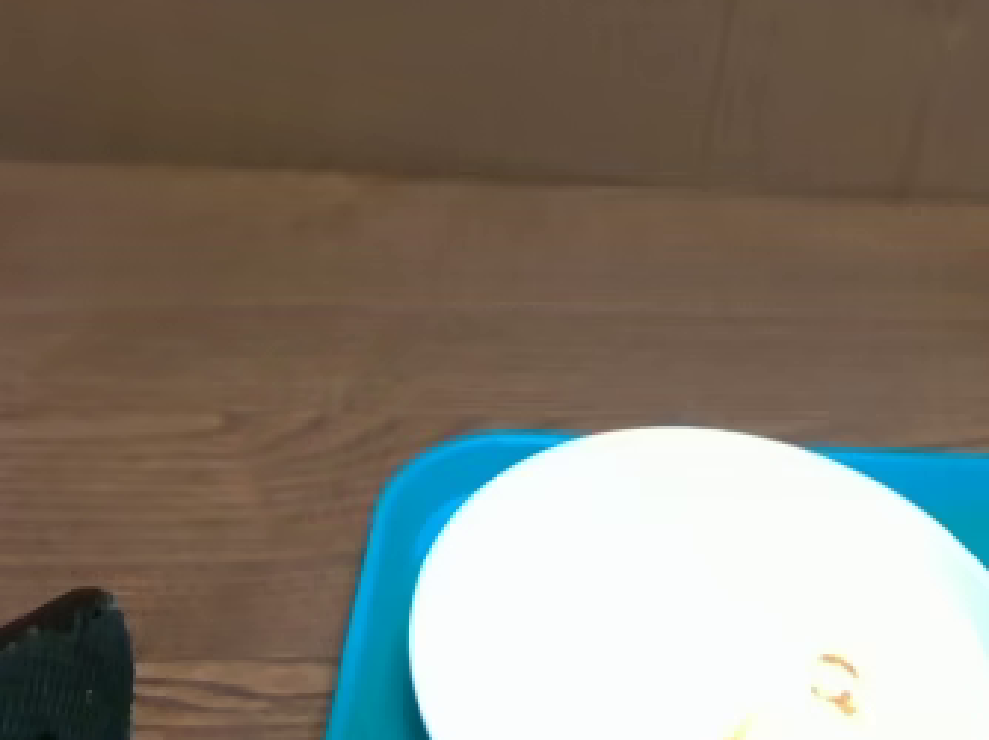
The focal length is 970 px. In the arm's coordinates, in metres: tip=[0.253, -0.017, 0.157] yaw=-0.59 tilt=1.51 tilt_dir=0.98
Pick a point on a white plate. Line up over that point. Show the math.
White plate: at (700, 611)
Spot straight below the gripper: below the picture
Offset right in the picture ≈ 0.050 m
Offset up in the picture ≈ 0.155 m
Picture right, in the arm's axes = (cos(yaw), sin(yaw)) = (cos(-0.59), sin(-0.59)) = (0.831, -0.556)
Picture up, in the arm's axes = (-sin(yaw), cos(yaw)) = (0.556, 0.831)
Move = offset right × picture right + offset up × picture up = 0.050 × (0.831, -0.556) + 0.155 × (0.556, 0.831) = (0.128, 0.101) m
Goal = tip + move = (0.253, -0.017) + (0.128, 0.101) = (0.381, 0.084) m
Length of the move = √(0.128² + 0.101²) = 0.163 m
Lined up before the move (within 0.02 m)? 0.163 ≥ 0.02, so no
